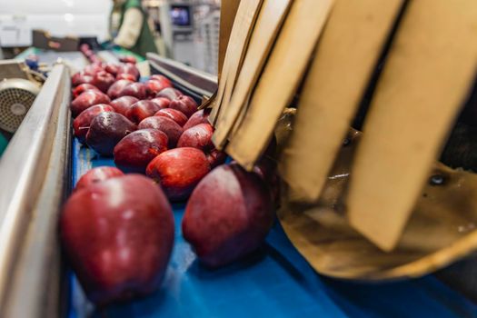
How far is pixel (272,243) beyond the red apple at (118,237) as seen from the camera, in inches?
~3.5 in

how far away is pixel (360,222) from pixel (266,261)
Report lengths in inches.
~3.9 in

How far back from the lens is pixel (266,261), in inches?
~14.0 in

